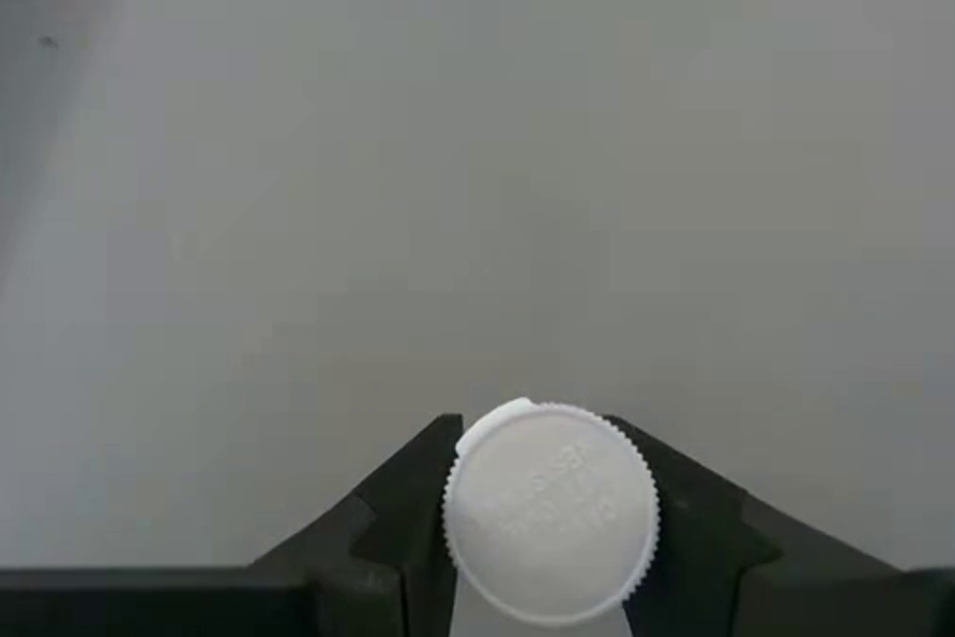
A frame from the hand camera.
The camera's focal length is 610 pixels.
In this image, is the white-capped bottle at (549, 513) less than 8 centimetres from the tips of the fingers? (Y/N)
Y.

